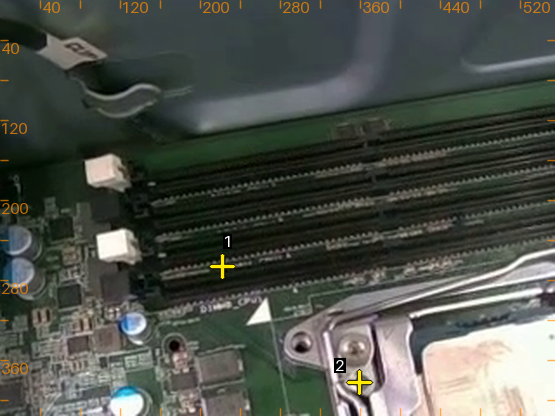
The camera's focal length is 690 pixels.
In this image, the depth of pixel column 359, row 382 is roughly 167 mm.
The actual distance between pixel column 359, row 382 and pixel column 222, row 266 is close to 47 mm.
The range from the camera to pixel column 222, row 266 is 181 mm.
